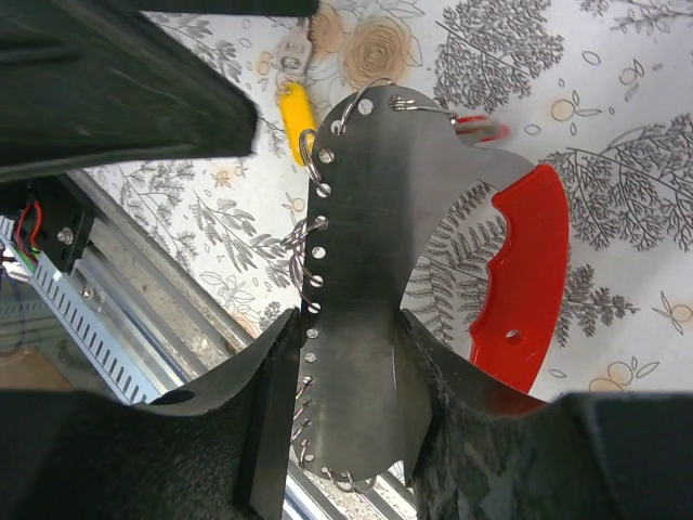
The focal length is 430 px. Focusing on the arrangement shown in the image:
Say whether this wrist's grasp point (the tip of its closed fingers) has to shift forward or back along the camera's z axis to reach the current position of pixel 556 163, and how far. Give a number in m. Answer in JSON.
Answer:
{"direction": "forward", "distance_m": 0.035}

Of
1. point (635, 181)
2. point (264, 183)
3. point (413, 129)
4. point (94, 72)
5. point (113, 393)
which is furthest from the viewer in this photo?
point (113, 393)

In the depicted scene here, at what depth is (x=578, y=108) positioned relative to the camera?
17.9cm

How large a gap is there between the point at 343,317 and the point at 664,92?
0.503 ft

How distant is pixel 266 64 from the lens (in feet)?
0.840

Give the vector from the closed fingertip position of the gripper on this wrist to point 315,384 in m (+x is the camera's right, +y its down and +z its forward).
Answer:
(-0.012, 0.024, 0.003)

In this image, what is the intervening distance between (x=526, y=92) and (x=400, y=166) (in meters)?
0.104

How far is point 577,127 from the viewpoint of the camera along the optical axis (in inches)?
7.06

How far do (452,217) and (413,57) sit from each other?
83 millimetres

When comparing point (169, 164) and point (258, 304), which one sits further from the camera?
point (169, 164)

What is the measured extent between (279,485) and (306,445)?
6.1cm

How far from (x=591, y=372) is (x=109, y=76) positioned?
0.200 m

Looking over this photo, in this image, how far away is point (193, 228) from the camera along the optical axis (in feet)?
0.966

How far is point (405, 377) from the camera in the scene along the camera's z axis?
11.7cm

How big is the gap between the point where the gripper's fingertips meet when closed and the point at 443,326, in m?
0.080

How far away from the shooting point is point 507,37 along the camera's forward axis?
0.625 ft

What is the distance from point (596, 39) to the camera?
6.86 inches

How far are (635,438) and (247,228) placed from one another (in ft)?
0.843

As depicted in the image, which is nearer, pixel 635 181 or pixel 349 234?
pixel 349 234

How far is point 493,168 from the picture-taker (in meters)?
0.125

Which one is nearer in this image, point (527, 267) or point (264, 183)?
point (527, 267)

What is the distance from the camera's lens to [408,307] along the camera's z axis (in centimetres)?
22.1

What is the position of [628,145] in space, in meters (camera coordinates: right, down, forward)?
(0.113, -0.049, 0.171)

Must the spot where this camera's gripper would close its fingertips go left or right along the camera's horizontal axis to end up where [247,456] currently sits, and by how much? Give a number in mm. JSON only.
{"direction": "left", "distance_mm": 17}

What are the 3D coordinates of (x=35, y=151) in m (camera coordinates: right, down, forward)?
(-0.069, -0.025, 0.092)

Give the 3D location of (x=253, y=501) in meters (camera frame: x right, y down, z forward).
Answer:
(-0.018, 0.043, 0.077)

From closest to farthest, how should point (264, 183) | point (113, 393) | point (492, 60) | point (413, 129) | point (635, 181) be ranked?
point (413, 129) → point (635, 181) → point (492, 60) → point (264, 183) → point (113, 393)
